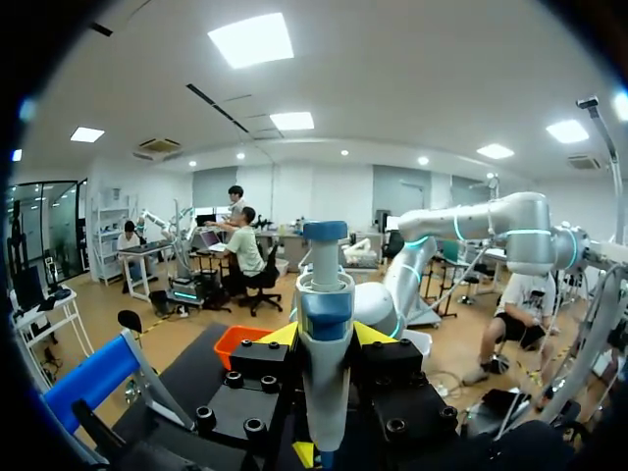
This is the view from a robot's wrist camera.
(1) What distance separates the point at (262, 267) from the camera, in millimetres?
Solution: About 2347 mm
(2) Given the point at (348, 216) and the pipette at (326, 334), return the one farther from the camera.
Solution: The point at (348, 216)
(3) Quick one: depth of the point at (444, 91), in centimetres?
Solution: About 150.3 cm
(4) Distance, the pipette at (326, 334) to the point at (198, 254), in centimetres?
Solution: About 252.9 cm
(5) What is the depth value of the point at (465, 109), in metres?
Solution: About 1.714 m
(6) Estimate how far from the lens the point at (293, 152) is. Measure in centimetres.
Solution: About 426.9 cm
